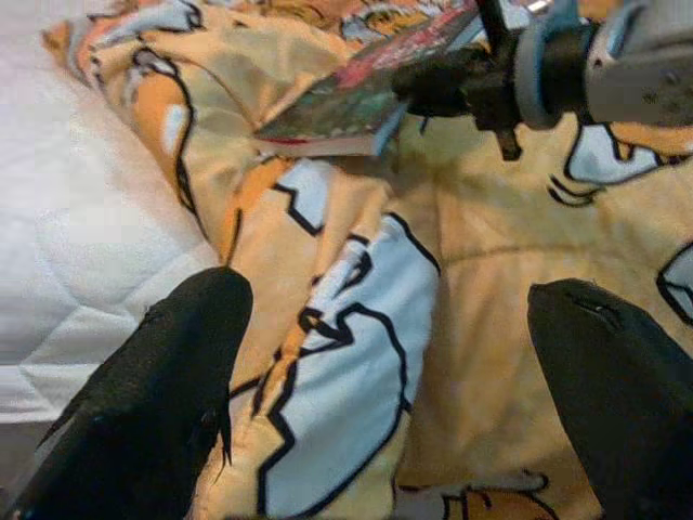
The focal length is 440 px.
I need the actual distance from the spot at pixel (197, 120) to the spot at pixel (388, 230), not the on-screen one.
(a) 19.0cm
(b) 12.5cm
a
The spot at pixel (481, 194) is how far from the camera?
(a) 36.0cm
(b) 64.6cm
a
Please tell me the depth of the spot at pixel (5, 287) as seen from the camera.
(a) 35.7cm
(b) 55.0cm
a
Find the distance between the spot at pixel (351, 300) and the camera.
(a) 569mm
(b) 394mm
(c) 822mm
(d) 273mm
d
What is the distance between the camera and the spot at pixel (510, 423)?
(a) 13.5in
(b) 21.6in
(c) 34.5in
a
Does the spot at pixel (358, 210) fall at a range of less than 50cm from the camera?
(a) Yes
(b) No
a
